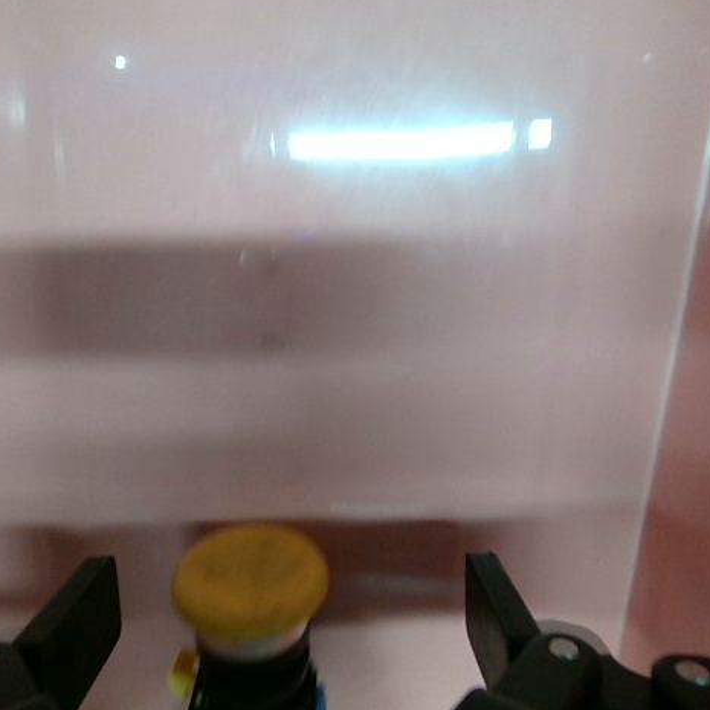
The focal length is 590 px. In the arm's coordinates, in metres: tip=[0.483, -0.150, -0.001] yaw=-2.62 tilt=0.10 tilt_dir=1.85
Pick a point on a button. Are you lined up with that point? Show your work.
Button: at (249, 594)
Going straight down, the gripper lands at: (293, 565)
Error right in the image ≈ -0.009 m
Error up in the image ≈ 0.002 m
Image right, in the arm's axes = (cos(yaw), sin(yaw)) = (cos(-2.62), sin(-2.62)) = (-0.867, -0.498)
Image up, in the arm's axes = (-sin(yaw), cos(yaw)) = (0.498, -0.867)
Move = error right × image right + error up × image up = -0.009 × (-0.867, -0.498) + 0.002 × (0.498, -0.867) = (0.009, 0.003) m
Target = tip + move = (0.483, -0.150) + (0.009, 0.003) = (0.492, -0.147) m
Length of the move = √(0.009² + 0.003²) = 0.009 m
Lined up (within 0.02 m)? 0.009 < 0.02, so yes
